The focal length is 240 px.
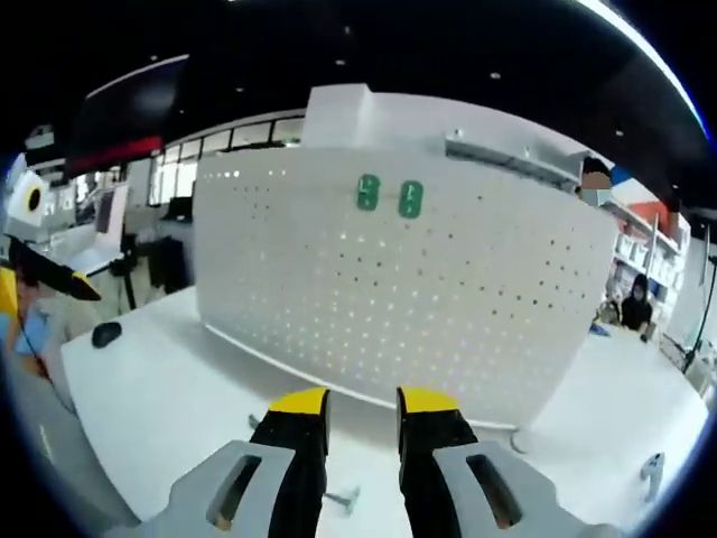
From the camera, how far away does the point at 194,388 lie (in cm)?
28.9

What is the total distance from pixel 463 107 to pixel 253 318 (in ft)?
9.87

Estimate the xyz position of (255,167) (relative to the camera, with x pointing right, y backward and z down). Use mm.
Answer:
(-164, -311, -169)

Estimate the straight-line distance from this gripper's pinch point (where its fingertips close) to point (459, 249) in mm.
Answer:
185

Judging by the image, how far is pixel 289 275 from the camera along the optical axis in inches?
13.32

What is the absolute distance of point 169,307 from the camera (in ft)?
1.60

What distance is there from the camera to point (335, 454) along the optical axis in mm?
248

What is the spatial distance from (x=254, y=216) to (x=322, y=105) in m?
2.85

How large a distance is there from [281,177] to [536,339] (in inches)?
16.36

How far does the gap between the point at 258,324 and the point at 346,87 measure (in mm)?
2977

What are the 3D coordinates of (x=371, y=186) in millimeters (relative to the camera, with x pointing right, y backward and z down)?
(10, -268, -108)

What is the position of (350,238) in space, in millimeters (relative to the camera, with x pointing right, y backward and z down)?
(-16, -294, -49)

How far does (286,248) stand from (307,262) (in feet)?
0.13

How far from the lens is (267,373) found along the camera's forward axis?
0.38 meters

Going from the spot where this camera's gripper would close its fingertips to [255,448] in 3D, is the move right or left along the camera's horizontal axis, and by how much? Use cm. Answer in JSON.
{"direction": "left", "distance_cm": 4.3}

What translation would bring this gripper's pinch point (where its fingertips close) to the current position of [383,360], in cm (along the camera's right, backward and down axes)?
(1.9, -19.9, 6.4)

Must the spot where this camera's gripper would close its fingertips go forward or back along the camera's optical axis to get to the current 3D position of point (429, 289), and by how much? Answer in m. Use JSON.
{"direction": "forward", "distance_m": 0.152}

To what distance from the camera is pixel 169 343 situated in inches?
14.42

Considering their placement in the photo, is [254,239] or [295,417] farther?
[254,239]

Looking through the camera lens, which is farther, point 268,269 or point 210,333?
point 210,333

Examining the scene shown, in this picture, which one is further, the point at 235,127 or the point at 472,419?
the point at 235,127

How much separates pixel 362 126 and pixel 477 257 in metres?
2.74

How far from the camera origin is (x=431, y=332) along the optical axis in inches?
11.53

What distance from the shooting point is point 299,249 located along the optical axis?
322 mm

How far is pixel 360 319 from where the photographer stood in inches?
12.61

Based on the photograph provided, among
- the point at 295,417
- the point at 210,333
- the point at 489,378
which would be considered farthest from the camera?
the point at 210,333

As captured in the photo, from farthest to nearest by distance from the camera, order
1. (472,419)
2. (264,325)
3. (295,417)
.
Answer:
(264,325) > (472,419) > (295,417)
